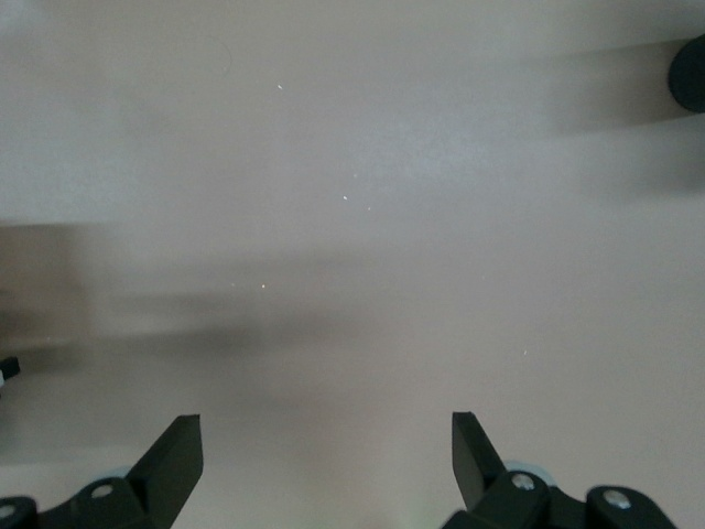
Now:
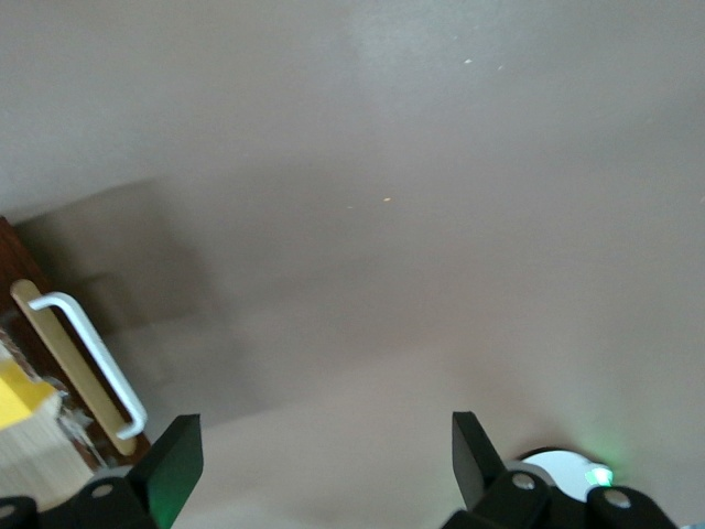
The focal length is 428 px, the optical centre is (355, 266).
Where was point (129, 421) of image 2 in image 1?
out of view
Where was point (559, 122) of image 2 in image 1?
[409, 261]
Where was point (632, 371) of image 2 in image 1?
[455, 496]
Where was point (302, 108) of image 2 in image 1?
[212, 200]
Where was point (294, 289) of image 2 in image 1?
[173, 339]
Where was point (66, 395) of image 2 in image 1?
out of view
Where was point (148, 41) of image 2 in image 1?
[113, 125]
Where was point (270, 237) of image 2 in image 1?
[164, 291]
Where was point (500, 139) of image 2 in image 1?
[361, 262]
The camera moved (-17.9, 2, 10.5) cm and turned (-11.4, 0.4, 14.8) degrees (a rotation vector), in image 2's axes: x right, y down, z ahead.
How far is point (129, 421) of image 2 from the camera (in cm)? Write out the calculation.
In image 1: out of view, so can't triangulate
Depth: about 45.2 cm
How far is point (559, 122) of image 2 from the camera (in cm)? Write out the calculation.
In image 1: (409, 261)
Lens distortion: small
With the camera's turn undone = (409, 261) rotated by (11.4, -0.4, -14.8) degrees = (393, 162)
Parallax in x = 393 - 559 = -166 px
Pixels from centre = 393 - 355 = 38 px
Depth = (focal length * move right - pixels from centre * move ahead) / parallax = (428 * (-17.9) - 38 * 10.5) / (-166) = (-7661.2 - 399) / (-166) = -8060.2 / (-166) = 48.6 cm
